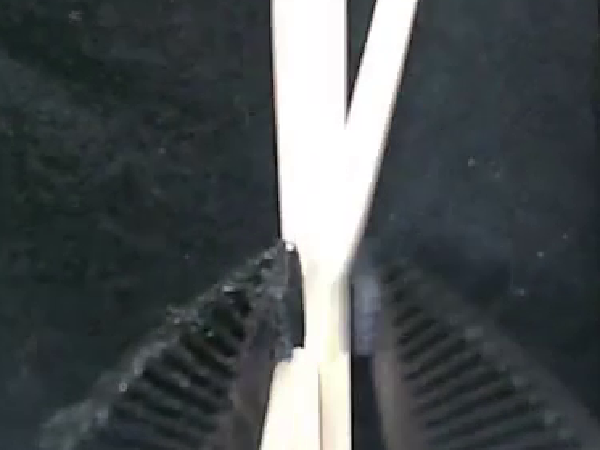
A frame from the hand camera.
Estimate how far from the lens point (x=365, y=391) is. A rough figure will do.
Approximately 13 centimeters.
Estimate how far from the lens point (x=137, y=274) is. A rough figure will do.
Approximately 13 centimeters.
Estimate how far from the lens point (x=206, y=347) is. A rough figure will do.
Approximately 11 centimeters.
